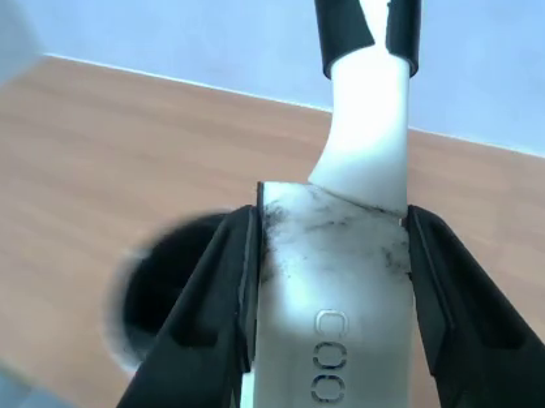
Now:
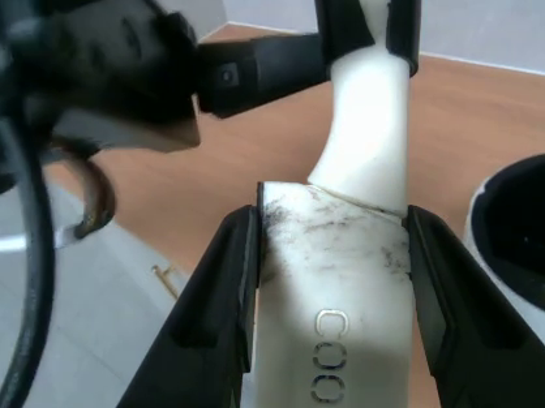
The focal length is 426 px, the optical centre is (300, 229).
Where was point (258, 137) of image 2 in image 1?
[62, 184]
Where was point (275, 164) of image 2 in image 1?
[73, 213]
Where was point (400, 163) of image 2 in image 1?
moved
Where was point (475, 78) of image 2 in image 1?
[269, 122]
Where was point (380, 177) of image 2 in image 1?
moved
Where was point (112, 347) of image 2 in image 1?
out of view
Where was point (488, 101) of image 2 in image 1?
[275, 144]
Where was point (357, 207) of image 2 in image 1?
moved
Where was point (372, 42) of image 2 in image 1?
moved
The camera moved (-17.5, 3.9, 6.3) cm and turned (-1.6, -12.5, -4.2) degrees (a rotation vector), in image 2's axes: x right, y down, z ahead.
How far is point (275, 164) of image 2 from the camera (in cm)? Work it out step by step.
Same point in image 1: (73, 213)
Lens distortion: small
Without the rotation = (73, 213) rotated by (1.6, 12.5, 4.2) degrees = (183, 191)
Disparity in x = 183 - 275 = -92 px
Pixels from centre = 183 - 300 = -117 px
Depth = (focal length · move right - pixels from centre · move ahead) / disparity = (426 · (-17.5) - (-117) · 6.3) / (-92) = (-7455 - (-737.1)) / (-92) = -6717.9 / (-92) = 73.0 cm
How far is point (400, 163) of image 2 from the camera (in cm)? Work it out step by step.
Same point in image 1: it moved, so can't triangulate
Depth by eye ≈ 13.9 cm
